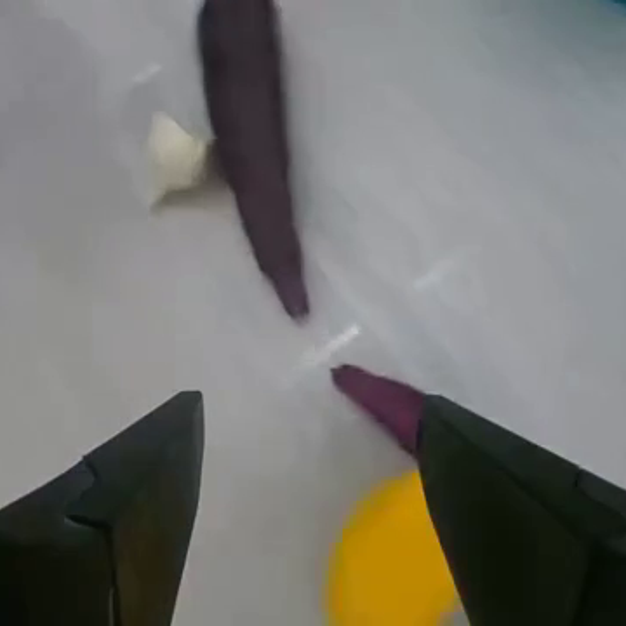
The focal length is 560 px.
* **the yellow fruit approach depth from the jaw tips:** 2.0 inches
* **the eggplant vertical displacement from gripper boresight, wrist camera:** up 1.3 inches
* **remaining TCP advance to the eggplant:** 6.2 inches
